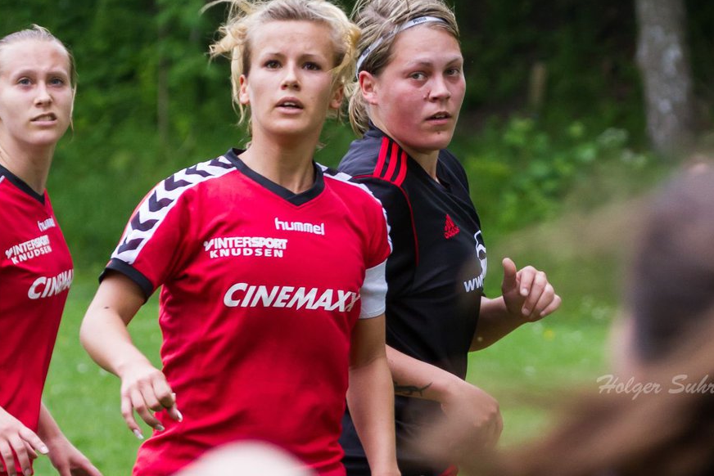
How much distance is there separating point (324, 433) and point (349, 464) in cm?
65

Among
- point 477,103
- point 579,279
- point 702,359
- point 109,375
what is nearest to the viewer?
point 702,359

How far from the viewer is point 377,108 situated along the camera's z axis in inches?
293

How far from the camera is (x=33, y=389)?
7.21 m

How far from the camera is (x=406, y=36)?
745 cm

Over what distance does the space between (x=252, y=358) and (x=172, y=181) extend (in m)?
0.48

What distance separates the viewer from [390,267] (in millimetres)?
7055

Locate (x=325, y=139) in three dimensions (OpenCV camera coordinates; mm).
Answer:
(-376, -1177, 30263)

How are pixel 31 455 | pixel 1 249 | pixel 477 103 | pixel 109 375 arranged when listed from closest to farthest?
pixel 31 455, pixel 1 249, pixel 109 375, pixel 477 103

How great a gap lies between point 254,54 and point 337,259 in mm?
660

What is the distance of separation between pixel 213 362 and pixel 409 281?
1172 mm

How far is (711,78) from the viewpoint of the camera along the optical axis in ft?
114

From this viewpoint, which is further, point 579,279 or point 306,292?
point 306,292

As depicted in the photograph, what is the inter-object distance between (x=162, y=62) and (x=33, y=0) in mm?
3687

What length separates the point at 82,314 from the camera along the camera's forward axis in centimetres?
2252

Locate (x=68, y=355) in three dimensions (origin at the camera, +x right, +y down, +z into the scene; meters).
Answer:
(-2.24, 0.91, 19.77)

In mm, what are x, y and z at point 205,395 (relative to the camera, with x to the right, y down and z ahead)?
(-361, 377, 6077)

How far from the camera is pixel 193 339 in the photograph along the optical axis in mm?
6092

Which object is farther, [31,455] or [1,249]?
[1,249]

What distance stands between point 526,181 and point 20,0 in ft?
34.8

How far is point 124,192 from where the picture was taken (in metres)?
29.9

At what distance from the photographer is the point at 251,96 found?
658 cm

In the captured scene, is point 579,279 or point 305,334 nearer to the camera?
point 579,279
